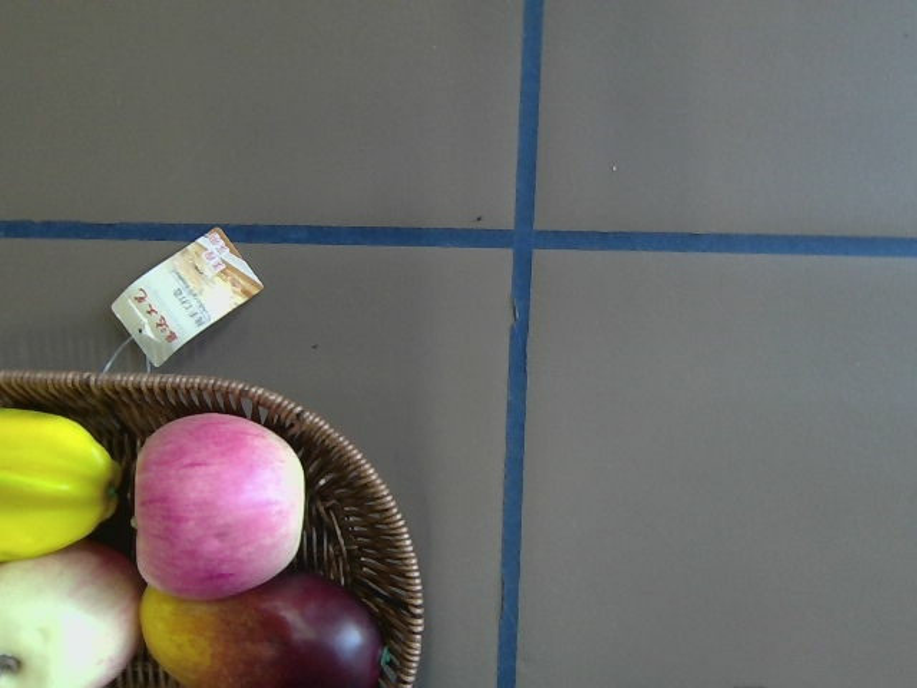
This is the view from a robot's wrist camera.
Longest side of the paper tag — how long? 7.2cm
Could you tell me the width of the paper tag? 4.2cm
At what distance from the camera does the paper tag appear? 35.2cm
